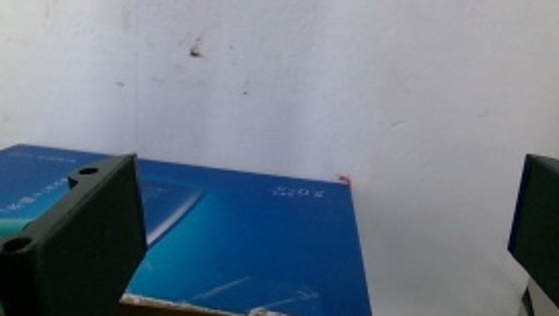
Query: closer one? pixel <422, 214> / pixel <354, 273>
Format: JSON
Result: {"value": "pixel <354, 273>"}
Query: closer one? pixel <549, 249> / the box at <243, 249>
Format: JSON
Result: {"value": "pixel <549, 249>"}
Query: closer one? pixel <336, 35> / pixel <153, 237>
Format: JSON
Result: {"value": "pixel <153, 237>"}
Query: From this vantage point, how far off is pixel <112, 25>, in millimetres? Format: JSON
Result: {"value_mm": 298}
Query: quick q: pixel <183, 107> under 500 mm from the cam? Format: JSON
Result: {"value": true}
